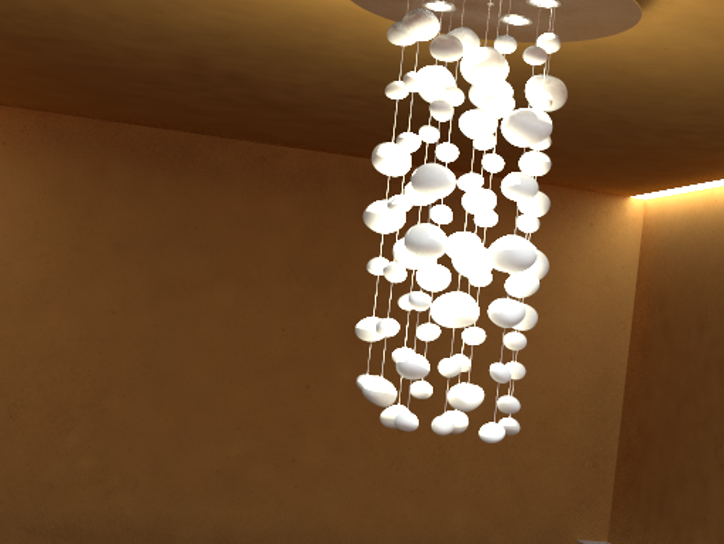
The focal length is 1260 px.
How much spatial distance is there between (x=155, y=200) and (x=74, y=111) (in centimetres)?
79

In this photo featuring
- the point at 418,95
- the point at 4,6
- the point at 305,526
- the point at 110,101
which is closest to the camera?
the point at 4,6

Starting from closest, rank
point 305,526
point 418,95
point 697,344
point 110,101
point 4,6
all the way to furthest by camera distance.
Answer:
point 4,6 → point 418,95 → point 110,101 → point 697,344 → point 305,526

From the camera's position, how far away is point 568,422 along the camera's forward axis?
30.4ft

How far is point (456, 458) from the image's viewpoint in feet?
29.8

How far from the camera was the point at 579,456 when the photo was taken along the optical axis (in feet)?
30.5

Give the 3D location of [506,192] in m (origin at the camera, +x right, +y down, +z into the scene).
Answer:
(0.45, -0.25, 3.93)

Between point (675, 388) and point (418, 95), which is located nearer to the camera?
point (418, 95)

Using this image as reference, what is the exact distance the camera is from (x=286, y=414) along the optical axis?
8842 millimetres

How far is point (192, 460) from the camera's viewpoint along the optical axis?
343 inches

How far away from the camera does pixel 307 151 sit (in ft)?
29.2

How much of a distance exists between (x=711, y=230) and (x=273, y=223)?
9.84 feet

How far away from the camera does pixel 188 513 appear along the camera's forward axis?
8.69 metres

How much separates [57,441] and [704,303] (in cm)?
443

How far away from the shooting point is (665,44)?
15.7ft

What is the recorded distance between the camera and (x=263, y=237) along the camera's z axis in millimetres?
8837

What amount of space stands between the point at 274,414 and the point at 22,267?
6.44ft

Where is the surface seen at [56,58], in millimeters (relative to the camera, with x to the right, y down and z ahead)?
(-1557, -1082, 6584)

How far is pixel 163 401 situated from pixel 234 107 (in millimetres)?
2303

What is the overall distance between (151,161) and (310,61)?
3053 mm

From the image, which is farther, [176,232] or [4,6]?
[176,232]

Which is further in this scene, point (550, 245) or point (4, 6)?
point (550, 245)

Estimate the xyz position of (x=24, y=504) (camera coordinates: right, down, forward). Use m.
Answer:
(-2.25, 1.56, 8.47)
